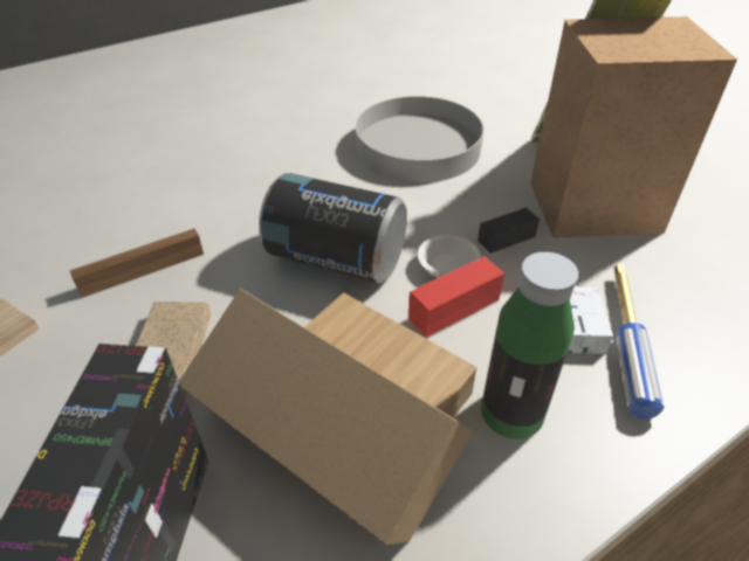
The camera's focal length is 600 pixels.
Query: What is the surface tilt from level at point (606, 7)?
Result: 64 degrees.
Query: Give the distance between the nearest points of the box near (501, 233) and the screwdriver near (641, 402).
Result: 8 cm.
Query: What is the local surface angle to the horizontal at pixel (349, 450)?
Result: 31 degrees.
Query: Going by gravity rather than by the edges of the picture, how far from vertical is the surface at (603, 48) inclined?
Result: 90 degrees.
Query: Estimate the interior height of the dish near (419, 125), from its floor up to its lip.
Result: 2 cm.
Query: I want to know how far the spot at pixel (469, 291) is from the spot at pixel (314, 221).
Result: 14 cm.
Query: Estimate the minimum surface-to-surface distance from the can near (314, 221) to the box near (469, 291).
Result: 3 cm.
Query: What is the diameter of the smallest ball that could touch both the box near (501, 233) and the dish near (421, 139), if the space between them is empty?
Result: 10 cm.
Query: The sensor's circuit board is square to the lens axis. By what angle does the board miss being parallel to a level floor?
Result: 46 degrees.
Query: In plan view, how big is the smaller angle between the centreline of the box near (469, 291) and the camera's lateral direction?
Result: 33 degrees.
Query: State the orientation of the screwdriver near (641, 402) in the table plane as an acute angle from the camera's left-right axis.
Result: 81 degrees.
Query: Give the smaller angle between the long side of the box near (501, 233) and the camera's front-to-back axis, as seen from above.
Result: 63 degrees.
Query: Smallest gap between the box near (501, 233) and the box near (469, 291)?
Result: 4 cm.
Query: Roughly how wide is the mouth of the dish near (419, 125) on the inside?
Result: 14 cm.
